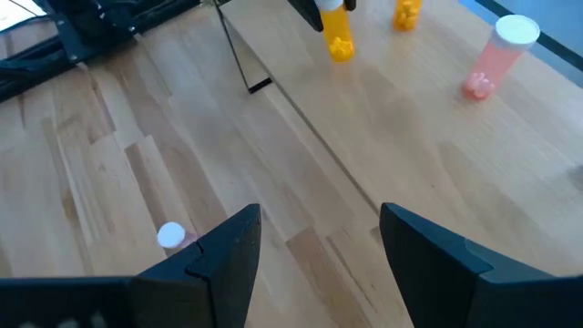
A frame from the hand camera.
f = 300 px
Suppose scene points in front of the lens get negative z values. Which object's z is the maximum of the two, the white cap at (170, 232) or the pink bottle at (516, 31)? the pink bottle
A person stands across from the camera looking straight at it. To that person, is the pink bottle at (516, 31) on the right or left side of the white cap at (170, 232)? left
If the robot must leave behind whichever item appears nearer the top of the photo, which of the pink bottle at (516, 31) or the white cap at (170, 232) does it take? the white cap
Looking at the front of a transparency of this image, is the pink bottle at (516, 31) on the left or right of the white cap at (170, 232)? right
